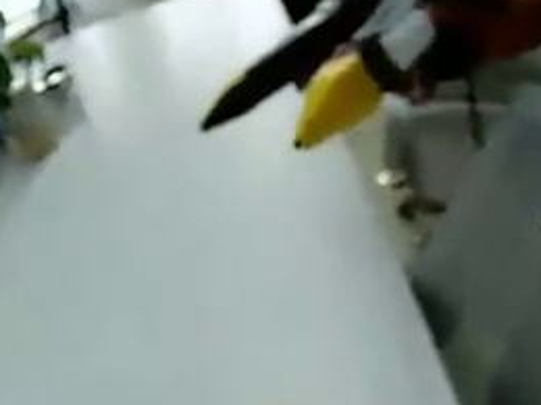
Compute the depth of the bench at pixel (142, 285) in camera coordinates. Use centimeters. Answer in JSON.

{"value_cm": 34.5}

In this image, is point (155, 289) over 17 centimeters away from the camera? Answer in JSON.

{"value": true}

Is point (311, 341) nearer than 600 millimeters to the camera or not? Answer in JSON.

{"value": true}

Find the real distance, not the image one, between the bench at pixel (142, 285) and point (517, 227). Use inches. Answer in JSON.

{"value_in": 10.9}

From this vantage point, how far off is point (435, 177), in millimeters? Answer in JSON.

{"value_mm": 1024}

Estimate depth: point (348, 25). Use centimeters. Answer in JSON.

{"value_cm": 28.6}

